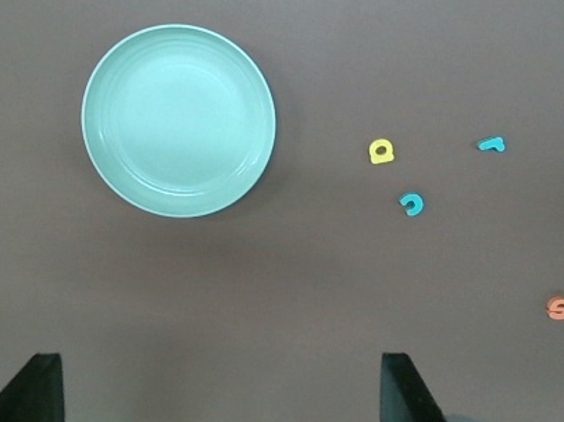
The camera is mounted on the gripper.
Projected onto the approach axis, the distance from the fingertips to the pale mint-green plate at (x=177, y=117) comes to 40.9 centimetres.
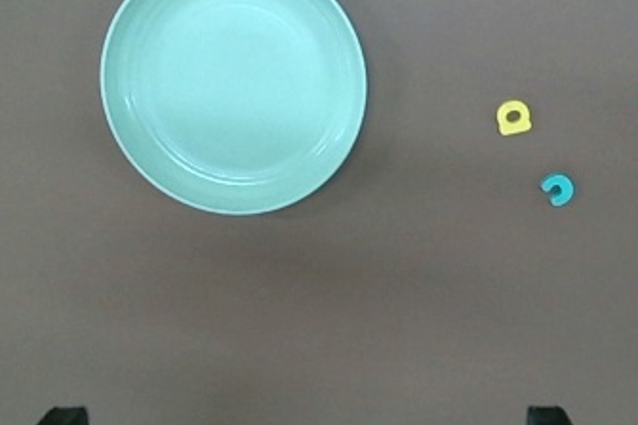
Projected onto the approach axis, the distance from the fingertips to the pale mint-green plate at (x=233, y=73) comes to 40.9 centimetres.
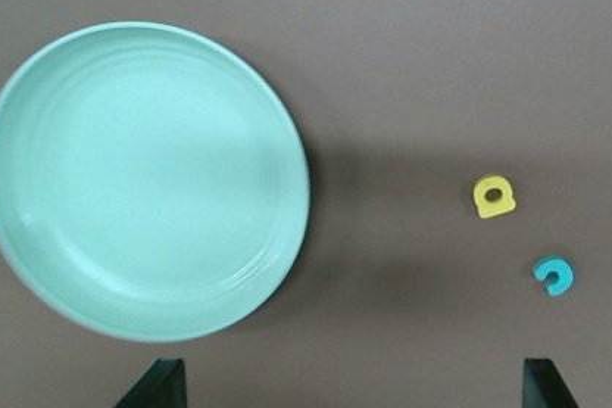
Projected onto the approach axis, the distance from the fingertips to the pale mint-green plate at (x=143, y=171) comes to 20.0 centimetres.
